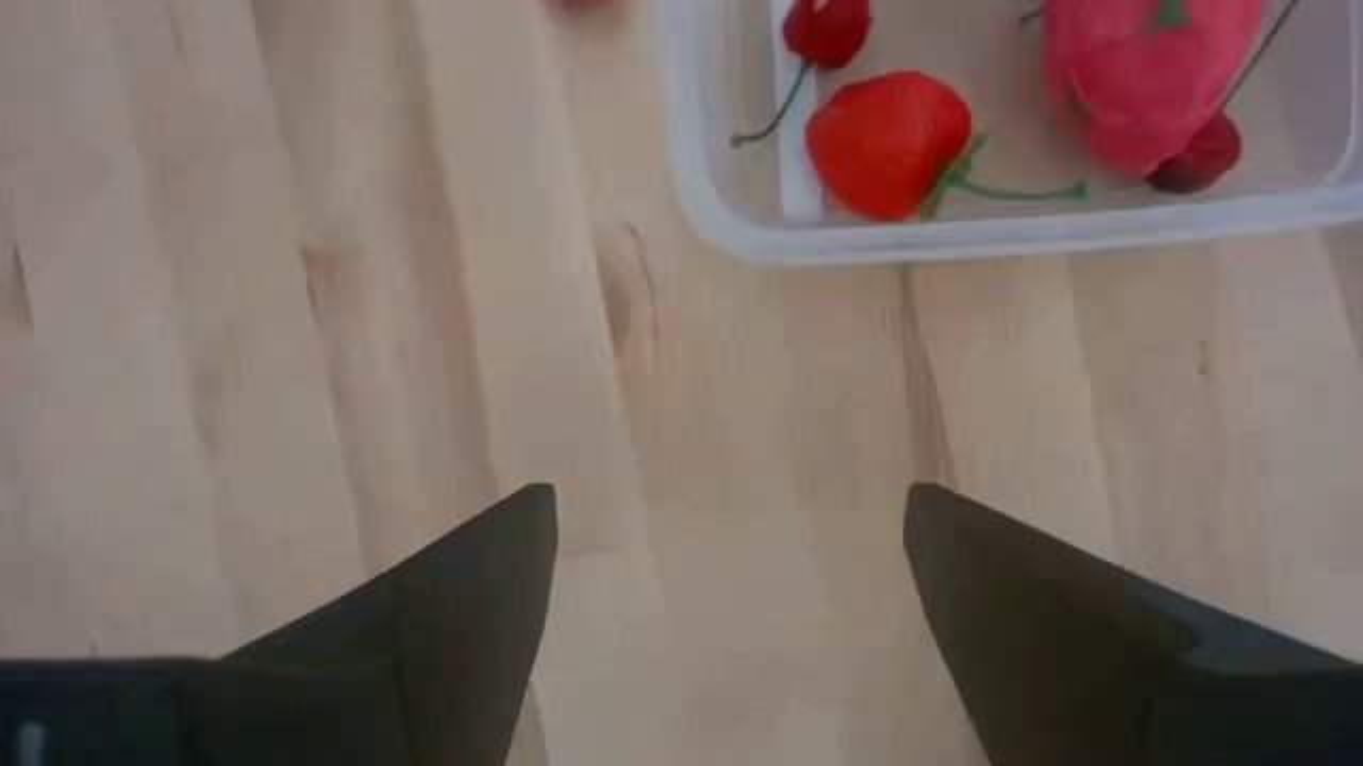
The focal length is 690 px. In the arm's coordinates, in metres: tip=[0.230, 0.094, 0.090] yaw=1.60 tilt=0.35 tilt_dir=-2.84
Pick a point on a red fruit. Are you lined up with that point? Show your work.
Red fruit: at (884, 139)
Going straight down, the gripper lands at: (744, 441)
Gap right in the picture ≈ 0.036 m
Gap up in the picture ≈ 0.082 m
Picture right, in the arm's axes = (cos(yaw), sin(yaw)) = (cos(1.60), sin(1.60)) = (-0.029, 1.000)
Picture up, in the arm's axes = (-sin(yaw), cos(yaw)) = (-1.000, -0.029)
Move = gap right × picture right + gap up × picture up = 0.036 × (-0.029, 1.000) + 0.082 × (-1.000, -0.029) = (-0.083, 0.034) m
Target = tip + move = (0.230, 0.094) + (-0.083, 0.034) = (0.147, 0.128) m
Length of the move = √((-0.083)² + 0.034²) = 0.090 m
Lined up (within 0.02 m)? 0.090 ≥ 0.02, so no
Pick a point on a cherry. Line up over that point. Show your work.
Cherry: at (827, 32)
Going straight down, the gripper lands at: (744, 441)
Gap right in the picture ≈ 0.022 m
Gap up in the picture ≈ 0.115 m
Picture right, in the arm's axes = (cos(yaw), sin(yaw)) = (cos(1.60), sin(1.60)) = (-0.029, 1.000)
Picture up, in the arm's axes = (-sin(yaw), cos(yaw)) = (-1.000, -0.029)
Move = gap right × picture right + gap up × picture up = 0.022 × (-0.029, 1.000) + 0.115 × (-1.000, -0.029) = (-0.116, 0.019) m
Target = tip + move = (0.230, 0.094) + (-0.116, 0.019) = (0.114, 0.113) m
Length of the move = √((-0.116)² + 0.019²) = 0.118 m
Lined up already (within 0.02 m)? 0.118 ≥ 0.02, so no
